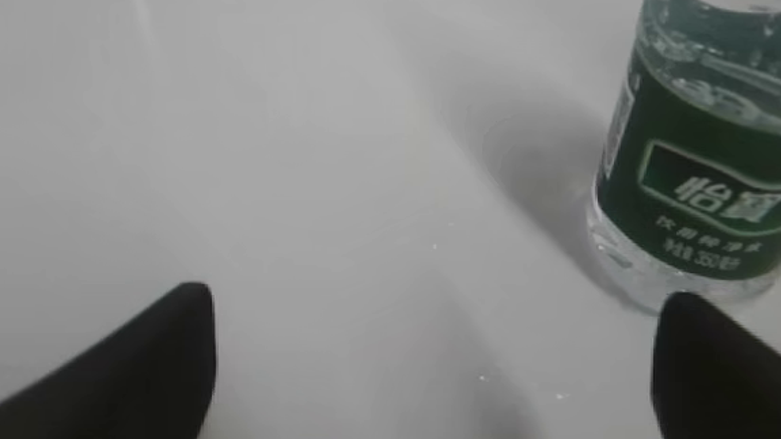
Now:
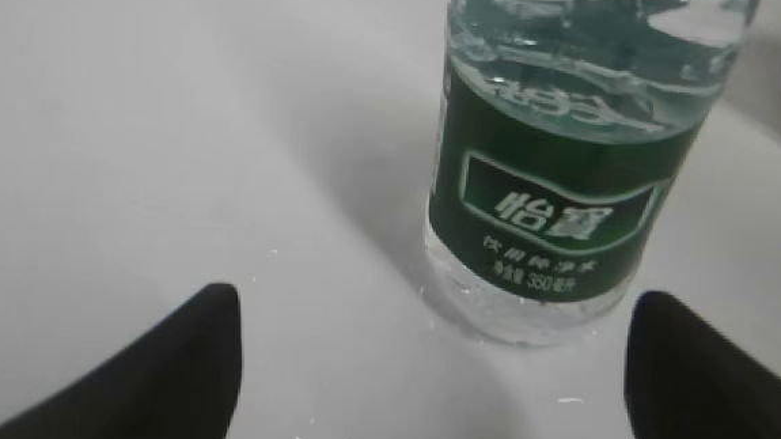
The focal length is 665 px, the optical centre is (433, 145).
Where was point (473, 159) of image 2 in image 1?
[657, 147]
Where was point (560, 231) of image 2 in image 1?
[734, 213]
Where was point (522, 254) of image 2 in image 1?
[694, 233]
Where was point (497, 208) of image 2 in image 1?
[677, 191]
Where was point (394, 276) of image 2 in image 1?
[557, 254]
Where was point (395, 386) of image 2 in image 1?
[565, 345]
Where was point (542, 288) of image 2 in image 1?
[709, 265]
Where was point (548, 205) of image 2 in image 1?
[726, 189]
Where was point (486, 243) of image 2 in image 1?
[660, 223]
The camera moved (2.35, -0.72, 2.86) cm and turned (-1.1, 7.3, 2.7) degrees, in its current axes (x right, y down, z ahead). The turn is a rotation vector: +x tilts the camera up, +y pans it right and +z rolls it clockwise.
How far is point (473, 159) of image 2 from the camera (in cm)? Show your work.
In image 1: (657, 147)
Lens distortion: small
Corrected for the turn = (657, 147) rotated by (1.1, -7.3, -2.7) degrees = (566, 126)
Disparity in x = 566 - 473 = 93 px
Pixels from centre = 566 - 433 = 133 px
Depth = (focal length * move right - pixels from centre * move ahead) / disparity = (665 * 2.35 - 133 * 2.86) / 93 = (1562.75 - 380.38) / 93 = 1182.37 / 93 = 12.7 cm
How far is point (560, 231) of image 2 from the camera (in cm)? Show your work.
In image 1: (734, 213)
Lens distortion: small
Corrected for the turn = (734, 213) rotated by (1.1, -7.3, -2.7) degrees = (639, 186)
Disparity in x = 639 - 560 = 79 px
Pixels from centre = 639 - 433 = 206 px
Depth = (focal length * move right - pixels from centre * move ahead) / disparity = (665 * 2.35 - 206 * 2.86) / 79 = (1562.75 - 589.16) / 79 = 973.59 / 79 = 12.3 cm
